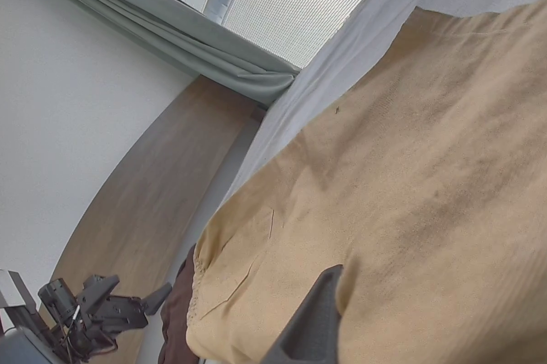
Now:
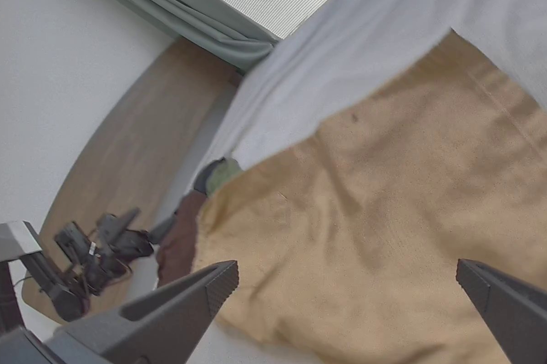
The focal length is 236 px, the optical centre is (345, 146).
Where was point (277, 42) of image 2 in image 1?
[298, 72]
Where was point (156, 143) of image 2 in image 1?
[175, 184]
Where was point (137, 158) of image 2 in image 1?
[154, 200]
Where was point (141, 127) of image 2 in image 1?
[160, 168]
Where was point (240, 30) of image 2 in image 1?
[259, 64]
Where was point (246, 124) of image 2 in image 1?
[262, 161]
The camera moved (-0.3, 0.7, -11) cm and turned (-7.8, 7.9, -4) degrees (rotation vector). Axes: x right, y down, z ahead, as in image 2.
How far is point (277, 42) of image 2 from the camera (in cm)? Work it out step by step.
Match in image 1: (298, 72)
Lens distortion: too large to triangulate
Estimated depth ≈ 122.5 cm
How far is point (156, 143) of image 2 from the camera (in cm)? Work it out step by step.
Match in image 1: (175, 184)
Lens distortion: too large to triangulate
Estimated depth ≈ 87.2 cm
